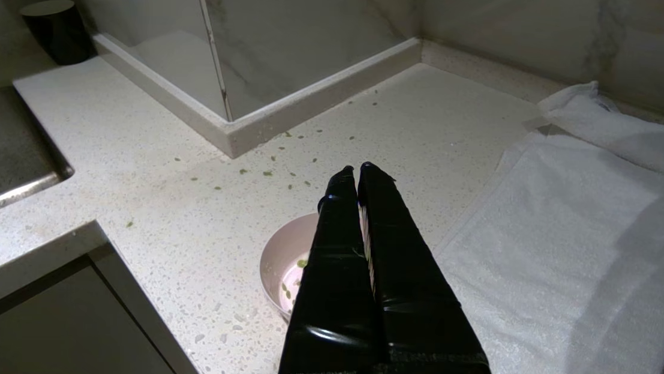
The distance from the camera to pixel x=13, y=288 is 41cm.
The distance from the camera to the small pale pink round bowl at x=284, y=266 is 37cm.
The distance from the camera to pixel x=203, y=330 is 33cm.
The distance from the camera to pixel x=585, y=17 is 52cm.
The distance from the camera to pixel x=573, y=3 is 52cm.
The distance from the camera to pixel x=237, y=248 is 40cm.
